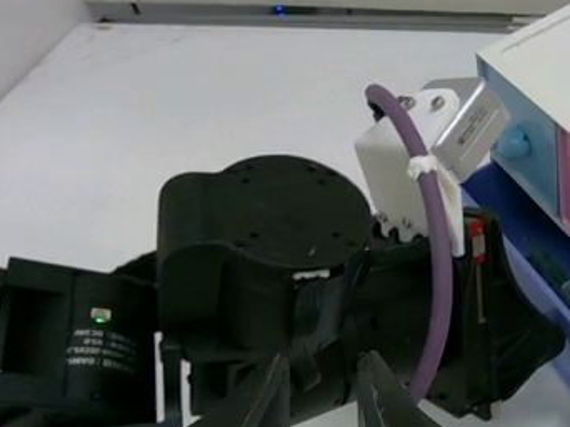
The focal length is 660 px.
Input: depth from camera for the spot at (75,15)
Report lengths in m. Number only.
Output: 0.982
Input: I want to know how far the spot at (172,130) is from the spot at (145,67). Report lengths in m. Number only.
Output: 0.149
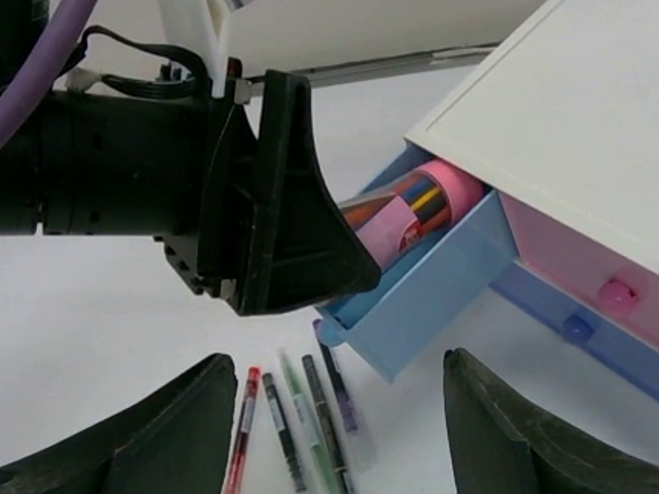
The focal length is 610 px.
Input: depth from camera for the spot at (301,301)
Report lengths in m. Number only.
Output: 0.278
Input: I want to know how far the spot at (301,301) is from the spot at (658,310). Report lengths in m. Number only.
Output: 0.171
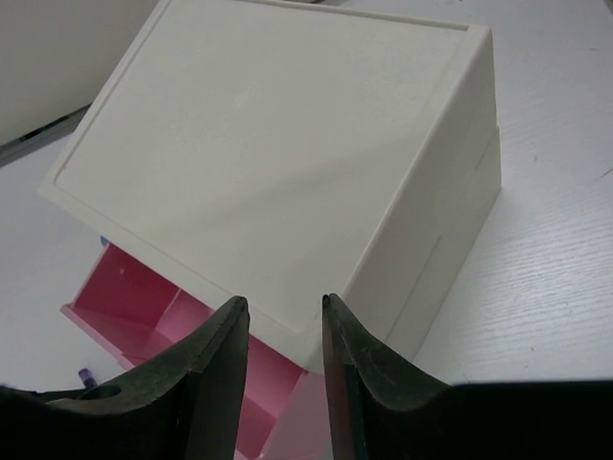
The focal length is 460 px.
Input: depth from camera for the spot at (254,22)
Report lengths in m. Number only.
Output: 0.271
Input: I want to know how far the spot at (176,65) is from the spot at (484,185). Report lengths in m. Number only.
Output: 0.208
